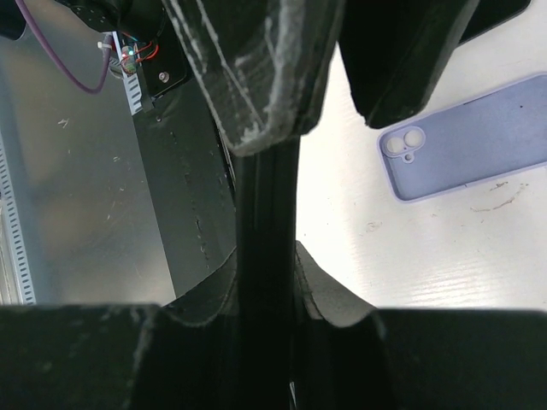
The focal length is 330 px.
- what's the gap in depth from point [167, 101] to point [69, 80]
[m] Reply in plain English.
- by 0.086 m
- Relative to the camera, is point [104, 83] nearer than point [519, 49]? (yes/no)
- no
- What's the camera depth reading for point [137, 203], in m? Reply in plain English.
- Looks like 0.477 m.
